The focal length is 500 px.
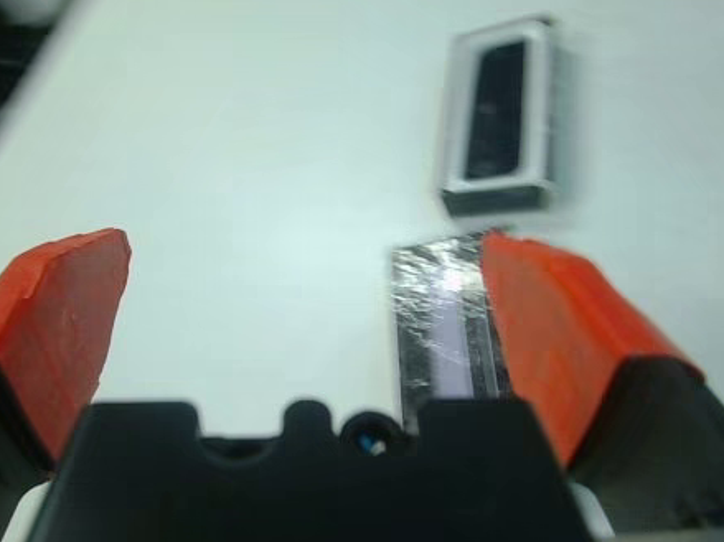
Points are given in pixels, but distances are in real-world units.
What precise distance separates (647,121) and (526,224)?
7.8cm

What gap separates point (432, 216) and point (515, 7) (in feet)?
0.605

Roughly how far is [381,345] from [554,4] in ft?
0.866

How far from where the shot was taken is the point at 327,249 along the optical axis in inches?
12.84

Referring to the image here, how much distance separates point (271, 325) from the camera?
312 mm

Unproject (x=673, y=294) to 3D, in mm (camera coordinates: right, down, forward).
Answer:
(126, 10, 217)

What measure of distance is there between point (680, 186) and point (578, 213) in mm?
42

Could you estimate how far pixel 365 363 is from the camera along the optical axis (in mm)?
265

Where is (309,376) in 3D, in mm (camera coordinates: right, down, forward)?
(-30, 60, 276)

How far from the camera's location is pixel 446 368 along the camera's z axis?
0.240 metres

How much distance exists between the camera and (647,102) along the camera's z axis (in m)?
0.276

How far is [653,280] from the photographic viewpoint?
223 millimetres

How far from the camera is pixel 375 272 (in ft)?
0.969

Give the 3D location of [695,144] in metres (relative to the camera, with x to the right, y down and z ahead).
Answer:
(0.154, -0.059, 0.251)

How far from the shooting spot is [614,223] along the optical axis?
246 millimetres

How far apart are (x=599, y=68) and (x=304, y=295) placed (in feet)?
0.708

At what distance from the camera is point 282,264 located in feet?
1.110

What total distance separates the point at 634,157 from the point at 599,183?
0.066ft
